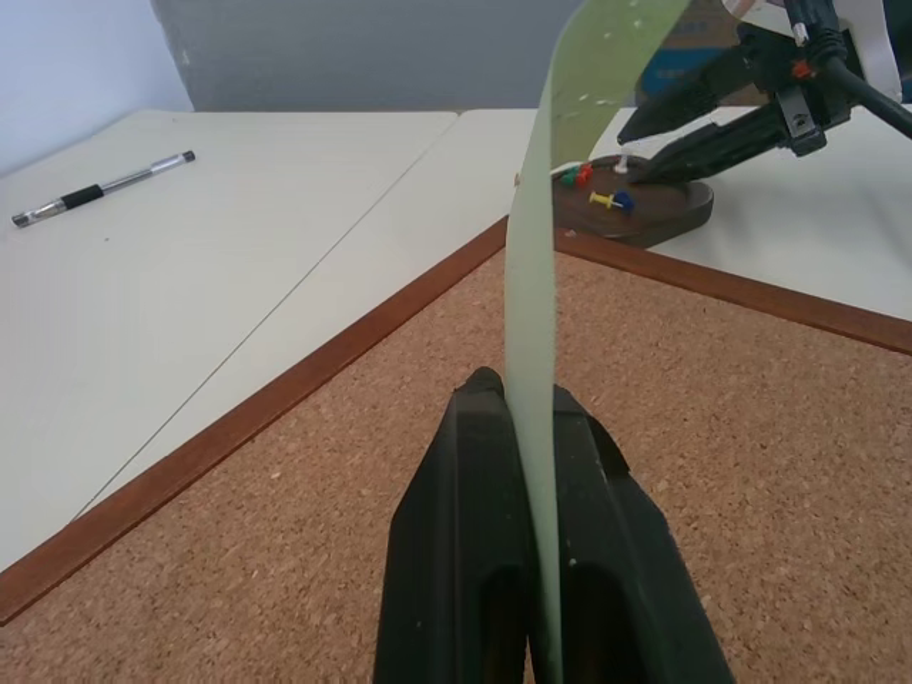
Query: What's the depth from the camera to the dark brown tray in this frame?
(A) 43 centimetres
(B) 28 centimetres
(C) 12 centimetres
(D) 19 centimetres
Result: (B) 28 centimetres
